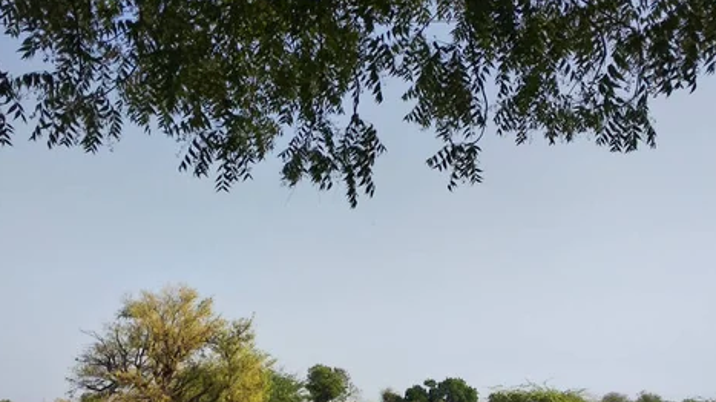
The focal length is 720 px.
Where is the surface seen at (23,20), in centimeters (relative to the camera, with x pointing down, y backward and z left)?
(-100, -402, 185)

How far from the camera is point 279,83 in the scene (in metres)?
4.95

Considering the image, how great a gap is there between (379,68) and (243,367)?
21868 millimetres

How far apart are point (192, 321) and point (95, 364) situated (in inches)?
134

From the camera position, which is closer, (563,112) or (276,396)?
(563,112)

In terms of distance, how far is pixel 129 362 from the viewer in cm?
2426

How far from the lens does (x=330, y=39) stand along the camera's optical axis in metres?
4.73

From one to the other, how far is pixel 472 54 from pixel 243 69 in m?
1.55

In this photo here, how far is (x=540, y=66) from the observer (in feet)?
16.2

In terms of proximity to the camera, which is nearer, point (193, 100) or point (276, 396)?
point (193, 100)

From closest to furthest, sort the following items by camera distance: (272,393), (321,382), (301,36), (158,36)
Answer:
(158,36), (301,36), (272,393), (321,382)

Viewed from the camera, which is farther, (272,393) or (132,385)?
(272,393)

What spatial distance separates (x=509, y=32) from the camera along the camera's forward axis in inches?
182

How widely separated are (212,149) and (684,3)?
3.03 meters

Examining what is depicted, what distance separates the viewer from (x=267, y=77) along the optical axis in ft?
16.5

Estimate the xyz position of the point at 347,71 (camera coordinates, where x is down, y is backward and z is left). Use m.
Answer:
(-0.88, -4.88, 0.07)

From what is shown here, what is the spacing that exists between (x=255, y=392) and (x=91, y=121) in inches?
872

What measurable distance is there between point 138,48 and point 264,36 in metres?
0.90

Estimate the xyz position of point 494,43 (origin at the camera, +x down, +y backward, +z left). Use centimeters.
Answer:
(-106, -484, -92)

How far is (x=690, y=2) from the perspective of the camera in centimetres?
411

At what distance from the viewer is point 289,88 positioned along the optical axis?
496 cm

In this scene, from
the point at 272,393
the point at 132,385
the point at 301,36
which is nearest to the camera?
the point at 301,36

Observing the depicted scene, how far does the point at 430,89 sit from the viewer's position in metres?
4.72
